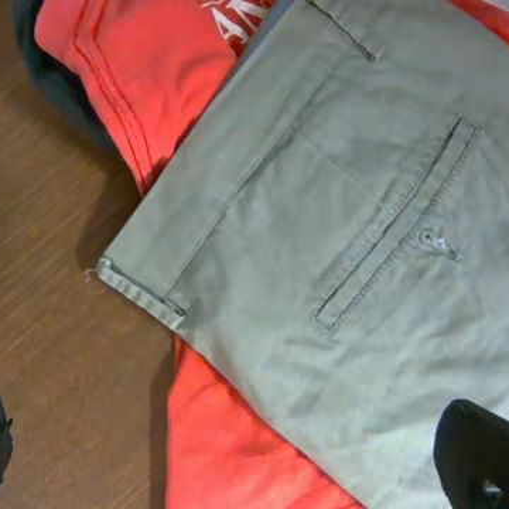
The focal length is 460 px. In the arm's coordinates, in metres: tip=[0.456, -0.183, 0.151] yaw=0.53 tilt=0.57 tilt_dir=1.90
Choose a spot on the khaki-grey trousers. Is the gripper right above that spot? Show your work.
Khaki-grey trousers: pixel (412, 242)
Where the gripper would land: (186, 354)
Gap right in the picture ≈ 0.115 m
Gap up in the picture ≈ 0.059 m
Picture right, in the arm's axes = (cos(yaw), sin(yaw)) = (cos(0.53), sin(0.53)) = (0.863, 0.506)
Picture up, in the arm's axes = (-sin(yaw), cos(yaw)) = (-0.506, 0.863)
Move = gap right · picture right + gap up · picture up = 0.115 · (0.863, 0.506) + 0.059 · (-0.506, 0.863) = (0.069, 0.109) m
New position = tip + move = (0.456, -0.183) + (0.069, 0.109) = (0.525, -0.074) m
Length of the move = √(0.069² + 0.109²) = 0.129 m
Lined up (within 0.02 m)? 0.129 ≥ 0.02, so no
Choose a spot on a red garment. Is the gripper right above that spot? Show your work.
Red garment: pixel (127, 57)
Where the gripper would land: (186, 354)
Gap right in the picture ≈ -0.031 m
Gap up in the picture ≈ 0.137 m
Picture right, in the arm's axes = (cos(yaw), sin(yaw)) = (cos(0.53), sin(0.53)) = (0.863, 0.506)
Picture up, in the arm's axes = (-sin(yaw), cos(yaw)) = (-0.506, 0.863)
Move = gap right · picture right + gap up · picture up = -0.031 · (0.863, 0.506) + 0.137 · (-0.506, 0.863) = (-0.096, 0.103) m
New position = tip + move = (0.456, -0.183) + (-0.096, 0.103) = (0.360, -0.080) m
Length of the move = √((-0.096)² + 0.103²) = 0.141 m
Lined up (within 0.02 m)? 0.141 ≥ 0.02, so no
